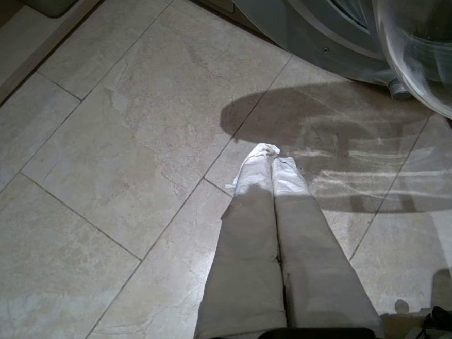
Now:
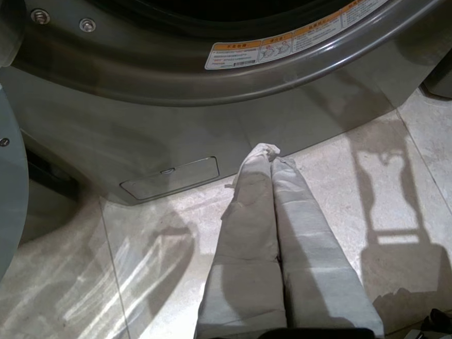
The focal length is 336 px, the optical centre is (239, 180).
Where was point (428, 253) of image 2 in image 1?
out of view
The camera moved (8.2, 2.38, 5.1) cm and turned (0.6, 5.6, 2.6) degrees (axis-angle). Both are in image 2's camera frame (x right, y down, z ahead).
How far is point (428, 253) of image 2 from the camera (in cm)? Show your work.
In image 1: out of view, so can't triangulate
Depth ≈ 65.4 cm
